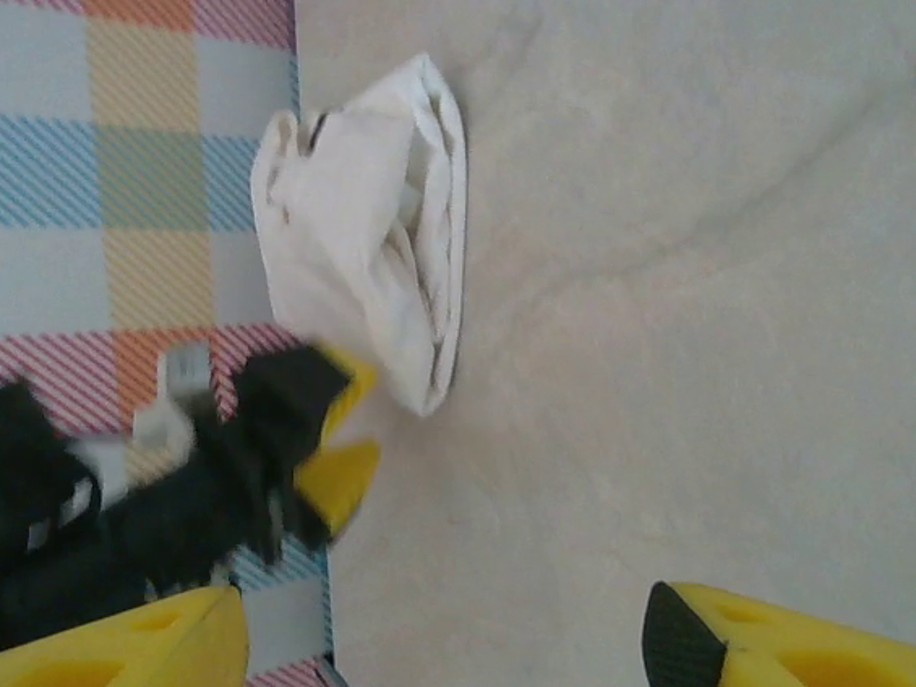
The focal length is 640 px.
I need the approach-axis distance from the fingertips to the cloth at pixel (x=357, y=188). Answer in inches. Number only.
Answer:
10.5
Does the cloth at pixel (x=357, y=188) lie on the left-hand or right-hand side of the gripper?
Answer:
left
